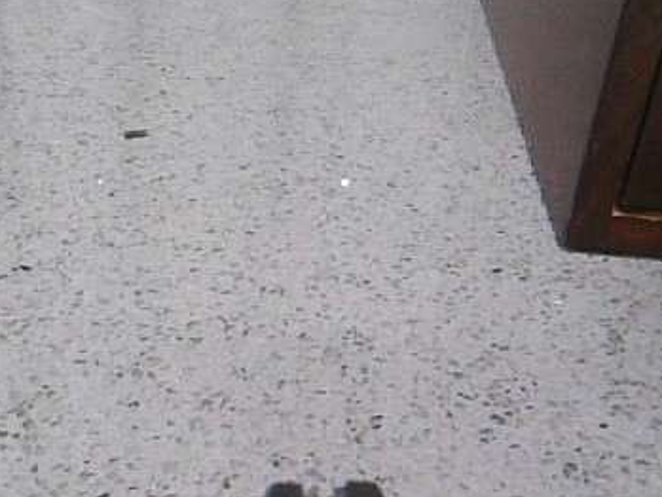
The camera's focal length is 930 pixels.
How far away does pixel (507, 306) sit from the point where this was shot?
1) 0.487 m 2) 0.244 m
2) 0.244 m
how far between pixel (357, 84) and pixel (528, 348)
1) 0.169 m 2) 0.361 m
1) 0.169 m
Would you say pixel (357, 84) is behind pixel (194, 441), depth-wise, from the camera's view?
1) Yes 2) No
1) Yes
Quick one: pixel (177, 467) nearer the lens than pixel (279, 57)?
1) Yes 2) No
1) Yes
So how far is pixel (78, 73) from pixel (279, 57)?
1) 0.081 m 2) 0.051 m 3) 0.127 m
1) 0.081 m
Is it pixel (78, 73) or pixel (528, 348) that's closer to the camera?
1) pixel (528, 348) 2) pixel (78, 73)
1) pixel (528, 348)
Please estimate how far pixel (194, 441) lies from pixel (507, 306).
1) 0.093 m 2) 0.065 m
1) 0.093 m
